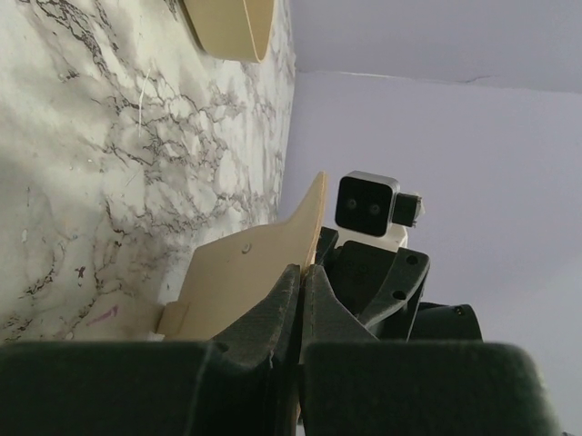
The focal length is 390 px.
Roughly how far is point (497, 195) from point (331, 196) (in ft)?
1.136

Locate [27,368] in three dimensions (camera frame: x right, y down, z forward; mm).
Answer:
(-22, 13, 34)

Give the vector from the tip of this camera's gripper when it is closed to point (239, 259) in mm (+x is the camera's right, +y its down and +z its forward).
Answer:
(-32, 2, 64)

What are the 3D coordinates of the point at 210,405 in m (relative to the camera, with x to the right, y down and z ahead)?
(-0.007, 0.017, 0.036)

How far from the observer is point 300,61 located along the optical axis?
87.4cm

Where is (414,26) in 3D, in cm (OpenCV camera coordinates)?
(23.0, -35.6, 71.3)

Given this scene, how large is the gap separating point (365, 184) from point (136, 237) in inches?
6.10

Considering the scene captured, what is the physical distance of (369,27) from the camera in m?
0.735

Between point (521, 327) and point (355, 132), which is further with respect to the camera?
point (355, 132)

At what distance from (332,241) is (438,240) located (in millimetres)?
583

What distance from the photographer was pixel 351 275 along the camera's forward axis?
0.258 m

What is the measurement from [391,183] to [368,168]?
56.1 cm

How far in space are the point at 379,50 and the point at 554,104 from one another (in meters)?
0.407

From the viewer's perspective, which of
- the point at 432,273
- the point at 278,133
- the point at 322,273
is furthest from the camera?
the point at 432,273

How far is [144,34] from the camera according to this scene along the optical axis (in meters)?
0.219

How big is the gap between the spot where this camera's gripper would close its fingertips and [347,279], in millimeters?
114

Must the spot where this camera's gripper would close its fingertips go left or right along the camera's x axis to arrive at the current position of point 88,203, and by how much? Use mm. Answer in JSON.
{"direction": "left", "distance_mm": 96}

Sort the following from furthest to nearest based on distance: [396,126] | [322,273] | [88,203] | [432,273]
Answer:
[396,126] > [432,273] > [88,203] > [322,273]

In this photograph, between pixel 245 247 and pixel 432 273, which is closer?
pixel 245 247

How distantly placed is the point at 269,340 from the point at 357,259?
0.192m

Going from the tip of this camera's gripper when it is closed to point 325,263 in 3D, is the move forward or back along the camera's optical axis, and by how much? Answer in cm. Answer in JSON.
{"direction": "forward", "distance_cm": 10.2}

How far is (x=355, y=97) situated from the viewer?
87.2cm

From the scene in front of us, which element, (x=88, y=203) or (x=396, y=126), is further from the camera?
(x=396, y=126)

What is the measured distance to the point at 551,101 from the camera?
2.676 feet

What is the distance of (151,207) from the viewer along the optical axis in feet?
0.806

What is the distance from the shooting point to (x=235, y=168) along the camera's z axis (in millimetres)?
436

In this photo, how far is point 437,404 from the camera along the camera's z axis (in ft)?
0.097
